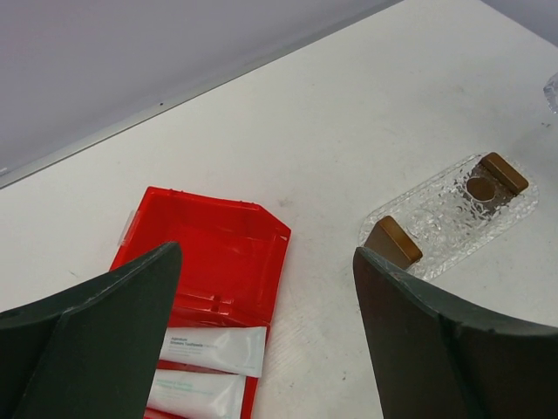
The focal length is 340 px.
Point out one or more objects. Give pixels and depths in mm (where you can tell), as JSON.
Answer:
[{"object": "flat clear textured plastic tray", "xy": [462, 244]}, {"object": "red plastic compartmented bin", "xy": [222, 249], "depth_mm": 455}]

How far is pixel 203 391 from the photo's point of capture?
0.340 metres

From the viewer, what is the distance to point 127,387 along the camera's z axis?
0.327ft

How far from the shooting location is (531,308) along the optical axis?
418mm

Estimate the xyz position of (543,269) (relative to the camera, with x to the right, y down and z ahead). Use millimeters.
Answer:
(347, 73, 441)

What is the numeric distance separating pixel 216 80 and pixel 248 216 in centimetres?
32.3

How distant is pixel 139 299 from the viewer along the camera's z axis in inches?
4.23

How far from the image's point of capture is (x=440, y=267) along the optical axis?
0.442 m

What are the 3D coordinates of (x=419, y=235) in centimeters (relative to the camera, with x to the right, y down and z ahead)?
(19.3, 3.0, 46.3)

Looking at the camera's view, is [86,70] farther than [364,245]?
Yes

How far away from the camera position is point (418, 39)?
25.73 inches

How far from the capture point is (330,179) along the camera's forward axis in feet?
1.673

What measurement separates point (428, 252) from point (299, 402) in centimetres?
24.7

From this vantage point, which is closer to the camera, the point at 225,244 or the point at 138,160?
the point at 225,244

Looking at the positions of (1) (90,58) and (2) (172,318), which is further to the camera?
(1) (90,58)

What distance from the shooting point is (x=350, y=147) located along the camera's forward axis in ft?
1.760

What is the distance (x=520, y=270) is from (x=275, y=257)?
321 mm

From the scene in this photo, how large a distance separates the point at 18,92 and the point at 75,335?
1.748 ft
